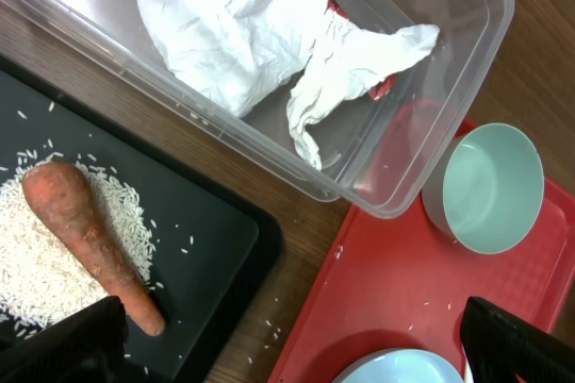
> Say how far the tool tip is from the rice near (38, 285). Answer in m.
0.242 metres from the fingertips.
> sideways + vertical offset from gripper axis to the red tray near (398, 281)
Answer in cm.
Go 10.1 centimetres to the right and 15.7 centimetres down.
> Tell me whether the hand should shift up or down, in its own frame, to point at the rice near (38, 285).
In the end effector's frame, the vertical direction toward the rice near (38, 285) is down.
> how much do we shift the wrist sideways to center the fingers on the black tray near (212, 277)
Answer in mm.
From here, 70 millimetres to the left.
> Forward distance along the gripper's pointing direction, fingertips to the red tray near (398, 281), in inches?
7.8 inches in the pointing direction.
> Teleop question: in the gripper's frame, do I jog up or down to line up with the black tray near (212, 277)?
You'd move down.
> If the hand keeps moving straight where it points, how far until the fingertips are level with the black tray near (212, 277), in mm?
157 millimetres.
